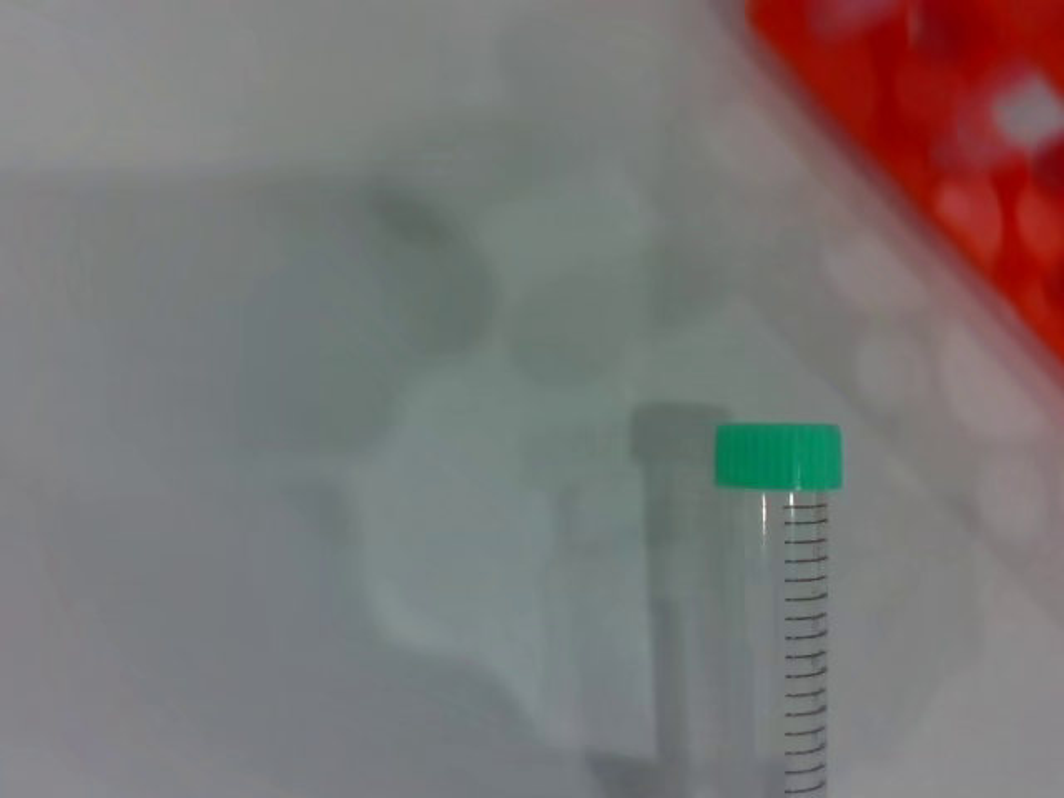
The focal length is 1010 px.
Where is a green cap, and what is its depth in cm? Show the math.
Location: (758, 456)
Opposite edges: (778, 424), (778, 489)
Size in the image = 489 - 424 = 65 px
Physical size ~ 1.1 cm
Distance = focal length * physical size / size in the image = 1010 * 1.1 / 65 = 17.1 cm
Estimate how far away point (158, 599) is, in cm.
17.9
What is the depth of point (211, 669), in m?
0.18
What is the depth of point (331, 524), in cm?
18.6
